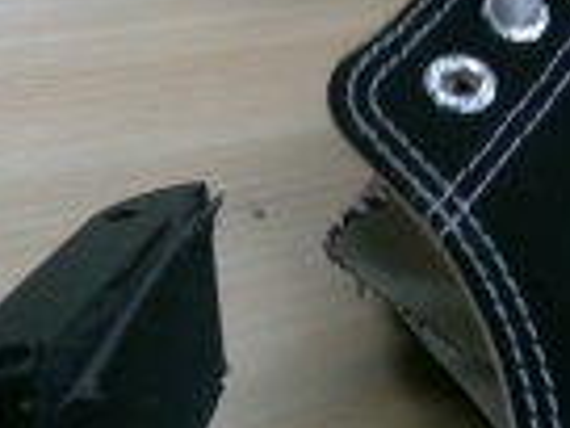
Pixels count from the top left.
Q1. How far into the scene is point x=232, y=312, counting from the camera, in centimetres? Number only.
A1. 16.2

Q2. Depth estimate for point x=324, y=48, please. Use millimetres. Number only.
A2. 202

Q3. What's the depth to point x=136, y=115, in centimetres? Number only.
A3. 18.3

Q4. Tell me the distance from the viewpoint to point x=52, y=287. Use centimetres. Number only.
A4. 8.0

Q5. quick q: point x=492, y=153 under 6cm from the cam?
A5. No

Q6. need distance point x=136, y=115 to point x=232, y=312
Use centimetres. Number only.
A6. 4.5

